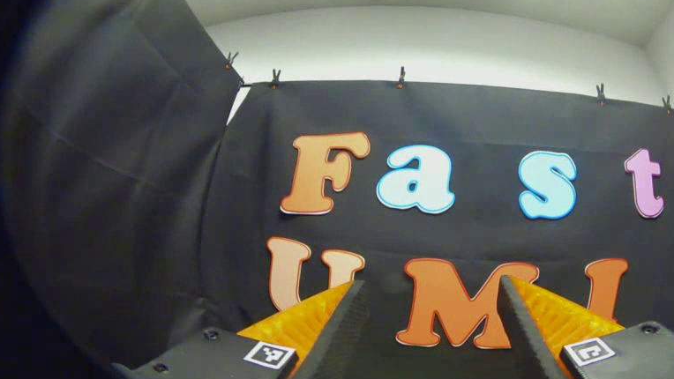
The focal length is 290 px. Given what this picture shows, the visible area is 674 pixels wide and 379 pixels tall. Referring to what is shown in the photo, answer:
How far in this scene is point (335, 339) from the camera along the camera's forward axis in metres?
0.102

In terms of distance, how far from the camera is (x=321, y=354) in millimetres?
87

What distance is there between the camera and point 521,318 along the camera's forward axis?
8.6cm

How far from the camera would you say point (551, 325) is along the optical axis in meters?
0.074

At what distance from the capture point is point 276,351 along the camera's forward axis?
0.267 ft

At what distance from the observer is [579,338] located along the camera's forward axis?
0.059 meters
